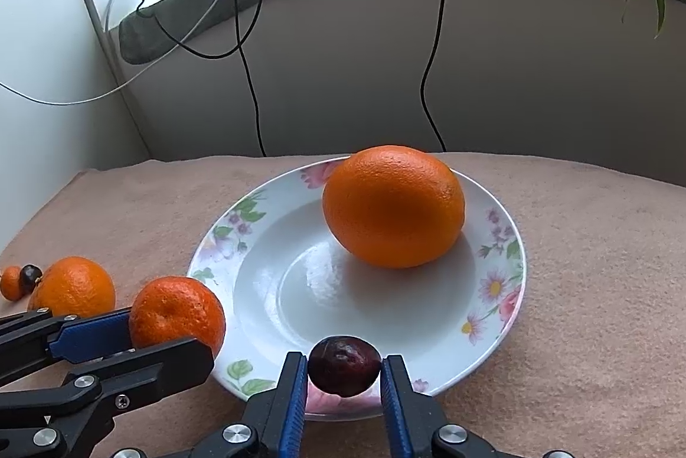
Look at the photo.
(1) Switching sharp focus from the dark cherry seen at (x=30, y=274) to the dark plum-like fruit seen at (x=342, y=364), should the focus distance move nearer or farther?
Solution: Nearer.
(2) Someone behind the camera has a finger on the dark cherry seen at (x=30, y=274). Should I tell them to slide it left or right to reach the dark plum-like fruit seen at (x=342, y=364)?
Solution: Right.
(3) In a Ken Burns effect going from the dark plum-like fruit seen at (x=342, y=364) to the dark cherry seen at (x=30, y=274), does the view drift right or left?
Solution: Left.
